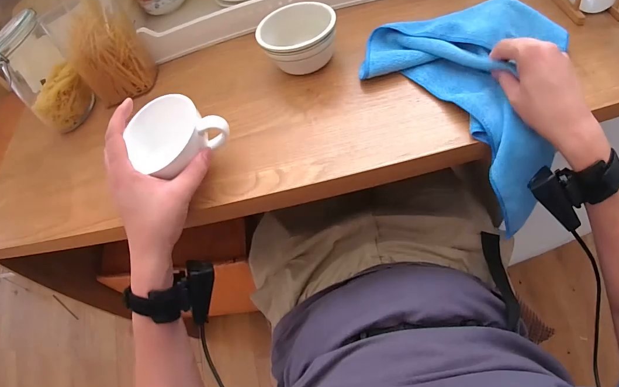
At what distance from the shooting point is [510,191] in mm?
342

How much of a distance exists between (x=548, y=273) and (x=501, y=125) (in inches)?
36.77

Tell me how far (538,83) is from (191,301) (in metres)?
0.41

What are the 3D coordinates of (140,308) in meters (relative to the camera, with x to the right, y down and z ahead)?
(-0.171, 0.121, 0.324)

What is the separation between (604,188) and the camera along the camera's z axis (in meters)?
0.24

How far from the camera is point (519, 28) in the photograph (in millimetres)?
361

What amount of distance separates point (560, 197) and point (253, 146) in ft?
1.11

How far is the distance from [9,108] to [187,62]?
2.219ft

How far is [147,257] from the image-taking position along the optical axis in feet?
1.04

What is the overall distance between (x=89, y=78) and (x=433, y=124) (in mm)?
508

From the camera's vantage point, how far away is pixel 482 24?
0.38 metres

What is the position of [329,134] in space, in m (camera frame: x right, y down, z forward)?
(0.022, -0.064, 0.392)

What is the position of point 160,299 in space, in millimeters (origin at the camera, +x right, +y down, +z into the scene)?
(-150, 110, 330)

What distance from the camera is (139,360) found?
0.33 meters

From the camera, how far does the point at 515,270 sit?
101.3cm

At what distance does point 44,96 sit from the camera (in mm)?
462

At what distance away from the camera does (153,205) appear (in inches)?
12.46
